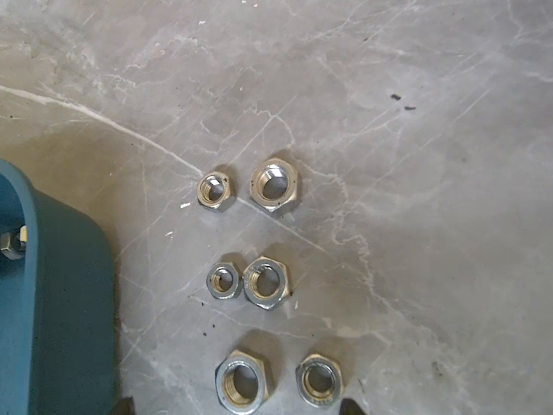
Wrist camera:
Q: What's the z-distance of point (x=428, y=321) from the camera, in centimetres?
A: 14.9 cm.
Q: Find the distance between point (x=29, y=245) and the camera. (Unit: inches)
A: 4.8 in.
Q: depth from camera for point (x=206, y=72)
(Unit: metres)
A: 0.208 m.
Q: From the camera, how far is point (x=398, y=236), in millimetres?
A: 160 mm.
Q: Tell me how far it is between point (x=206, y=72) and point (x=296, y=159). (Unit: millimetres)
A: 82 mm.
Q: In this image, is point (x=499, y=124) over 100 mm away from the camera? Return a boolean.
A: True
